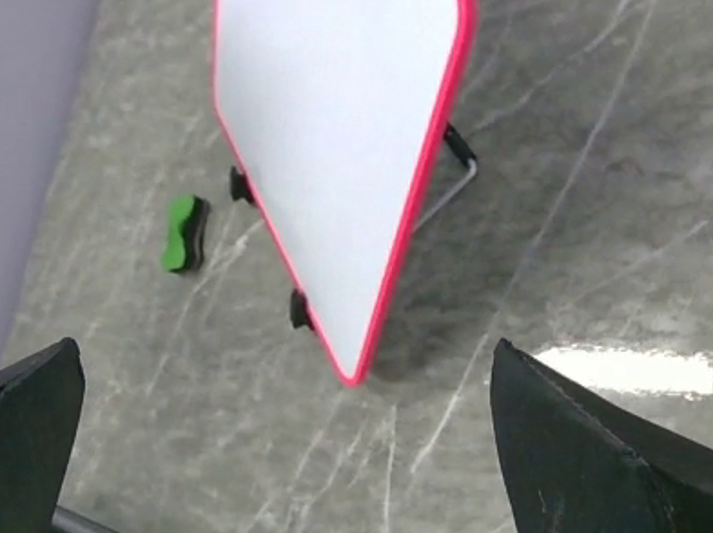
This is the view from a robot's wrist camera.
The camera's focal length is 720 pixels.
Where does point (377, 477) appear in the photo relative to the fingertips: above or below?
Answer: below
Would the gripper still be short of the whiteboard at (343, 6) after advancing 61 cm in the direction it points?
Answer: no
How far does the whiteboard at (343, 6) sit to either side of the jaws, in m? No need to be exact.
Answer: 0.02 m to the right
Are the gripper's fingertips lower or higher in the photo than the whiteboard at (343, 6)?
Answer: lower
